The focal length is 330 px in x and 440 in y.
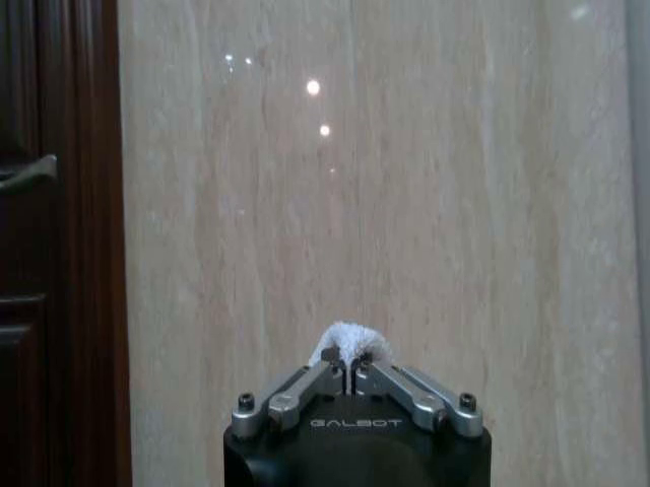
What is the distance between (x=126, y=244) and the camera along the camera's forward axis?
0.323 meters

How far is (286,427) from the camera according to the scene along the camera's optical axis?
120mm

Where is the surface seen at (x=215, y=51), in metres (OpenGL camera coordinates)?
(-0.113, 0.147, -0.323)

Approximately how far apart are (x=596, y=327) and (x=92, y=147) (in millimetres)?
485

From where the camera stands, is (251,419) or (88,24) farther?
(88,24)

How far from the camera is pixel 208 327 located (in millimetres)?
316

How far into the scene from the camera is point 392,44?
1.019 feet

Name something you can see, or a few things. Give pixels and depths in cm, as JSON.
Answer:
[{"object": "towel", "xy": [348, 342], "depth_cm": 18.4}]

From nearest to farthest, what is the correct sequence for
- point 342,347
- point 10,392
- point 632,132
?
point 342,347
point 632,132
point 10,392

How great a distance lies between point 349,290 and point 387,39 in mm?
183

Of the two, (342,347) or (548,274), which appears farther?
(548,274)

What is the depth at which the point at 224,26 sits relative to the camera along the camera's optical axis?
0.323 meters

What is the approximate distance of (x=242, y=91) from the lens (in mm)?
320

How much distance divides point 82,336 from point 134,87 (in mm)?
189

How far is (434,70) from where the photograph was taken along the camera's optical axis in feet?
1.008

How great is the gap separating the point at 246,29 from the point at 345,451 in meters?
0.313

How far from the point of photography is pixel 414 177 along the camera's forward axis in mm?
306

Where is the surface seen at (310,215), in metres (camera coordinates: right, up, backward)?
(-0.018, 0.024, -0.312)
